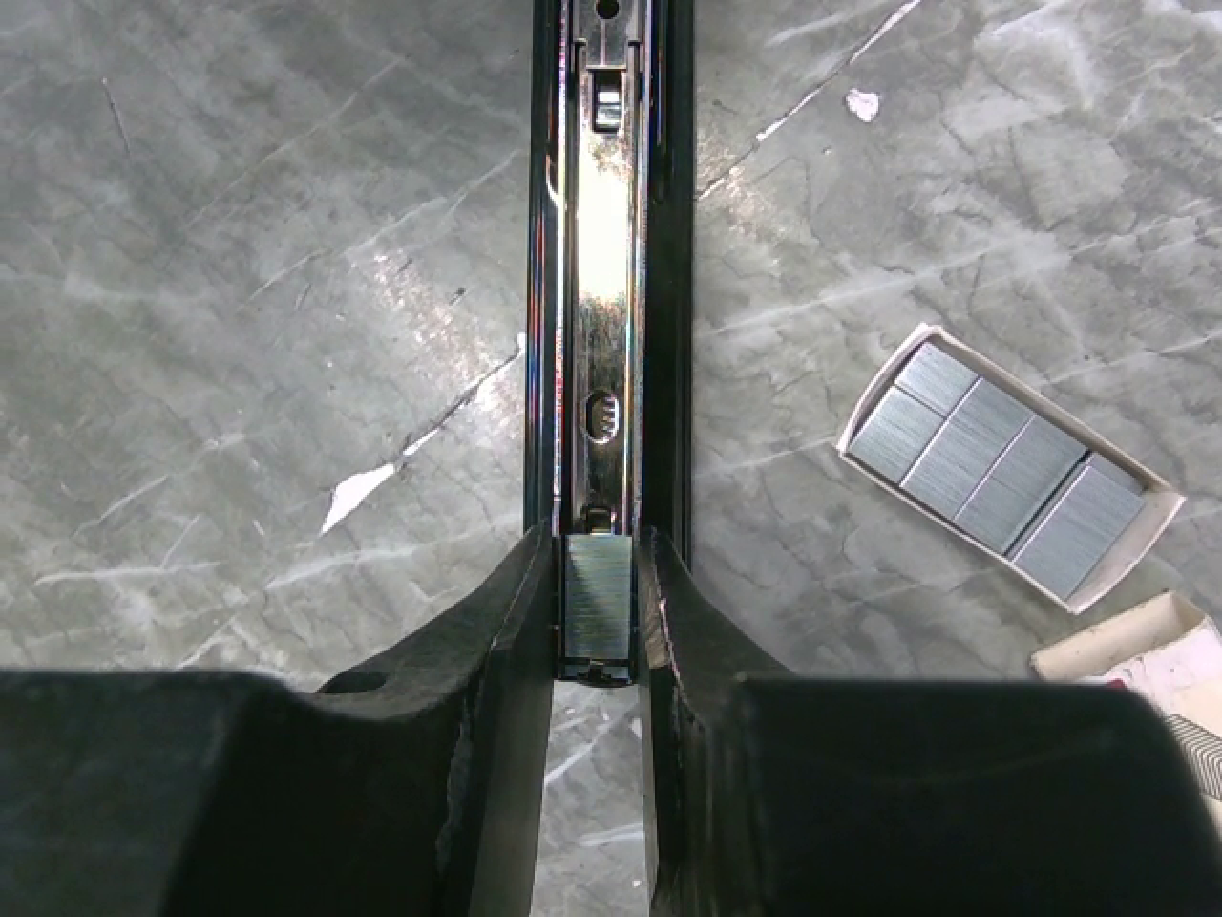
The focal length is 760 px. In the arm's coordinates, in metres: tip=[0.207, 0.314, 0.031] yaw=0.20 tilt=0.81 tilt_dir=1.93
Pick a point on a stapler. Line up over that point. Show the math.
Stapler: pixel (602, 287)
Where the gripper would land: (598, 548)
Offset right in the image: about 0.004 m
Offset up in the image: about 0.049 m
Image right, in the arm's axes = (cos(yaw), sin(yaw)) = (cos(0.20), sin(0.20)) = (0.980, 0.199)
Image up, in the arm's axes = (-sin(yaw), cos(yaw)) = (-0.199, 0.980)
Move = offset right * image right + offset up * image up = 0.004 * (0.980, 0.199) + 0.049 * (-0.199, 0.980) = (-0.006, 0.049) m
Goal = tip + move = (0.207, 0.314) + (-0.006, 0.049) = (0.201, 0.363) m
Distance to move = sqrt((-0.006)^2 + 0.049^2) = 0.049 m
Already lined up (within 0.02 m)? 0.049 >= 0.02, so no
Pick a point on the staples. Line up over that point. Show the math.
Staples: pixel (596, 595)
Where the gripper would land: (598, 548)
Offset right in the image: about 0.003 m
Offset up in the image: about -0.006 m
Image right, in the arm's axes = (cos(yaw), sin(yaw)) = (cos(0.20), sin(0.20)) = (0.980, 0.199)
Image up, in the arm's axes = (-sin(yaw), cos(yaw)) = (-0.199, 0.980)
Move = offset right * image right + offset up * image up = 0.003 * (0.980, 0.199) + (-0.006) * (-0.199, 0.980) = (0.004, -0.005) m
Goal = tip + move = (0.207, 0.314) + (0.004, -0.005) = (0.211, 0.309) m
Distance to move = sqrt(0.004^2 + (-0.005)^2) = 0.006 m
Already lined up (within 0.02 m)? 0.006 < 0.02, so yes
